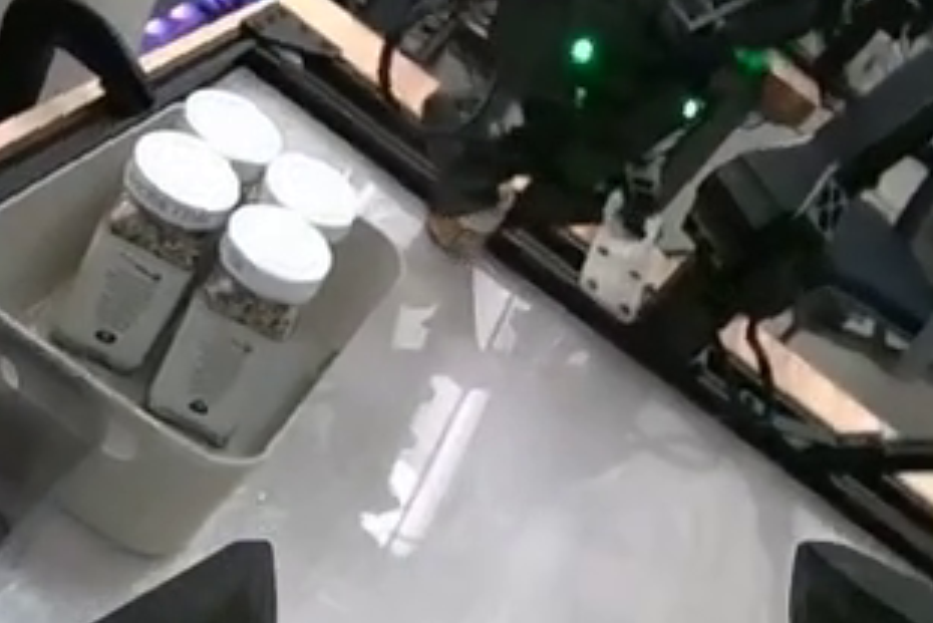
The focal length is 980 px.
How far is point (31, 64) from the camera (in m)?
0.572
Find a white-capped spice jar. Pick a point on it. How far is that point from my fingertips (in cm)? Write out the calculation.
Where the fingertips would meet: pixel (545, 591), depth ≈ 11.0 cm
White-capped spice jar: pixel (230, 371), depth ≈ 43.4 cm
Ahead = object depth − fingertip depth = 43.4 − 11.0 = 32.4 cm
Right of the fingertips ≈ -11.0 cm
Down from the fingertips ≈ -4.1 cm
Straight-line distance = √(ahead² + right² + down²) = √(32.4² + (-11.0)² + (-4.1)²) = 34.5 cm
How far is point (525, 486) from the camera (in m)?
0.562
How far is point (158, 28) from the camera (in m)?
1.837
